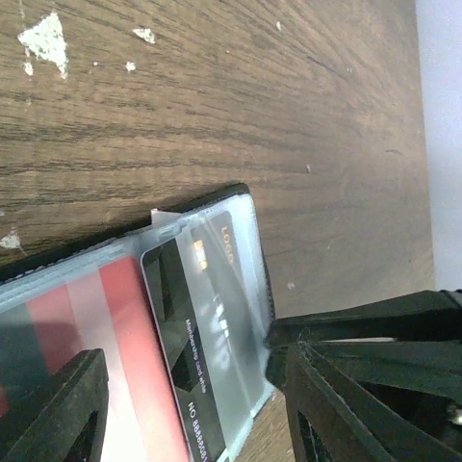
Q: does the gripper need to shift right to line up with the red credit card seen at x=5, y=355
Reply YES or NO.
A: NO
